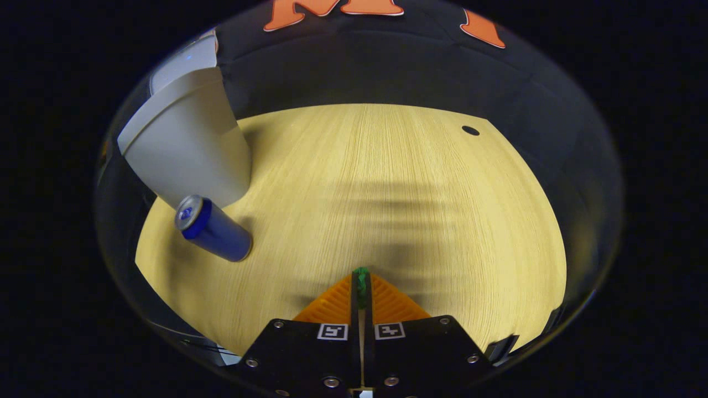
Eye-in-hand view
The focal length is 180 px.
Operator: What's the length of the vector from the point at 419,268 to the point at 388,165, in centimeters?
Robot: My estimate is 17.4 cm.
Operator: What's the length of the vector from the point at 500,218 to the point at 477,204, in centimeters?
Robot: My estimate is 4.6 cm.
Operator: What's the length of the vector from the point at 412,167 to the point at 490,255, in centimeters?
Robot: My estimate is 18.4 cm.
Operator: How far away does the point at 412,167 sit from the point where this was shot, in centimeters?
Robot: About 25.8 cm.
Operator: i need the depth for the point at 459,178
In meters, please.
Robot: The camera is 0.239 m from the point at 459,178.
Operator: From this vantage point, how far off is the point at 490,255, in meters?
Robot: I'd estimate 0.162 m.
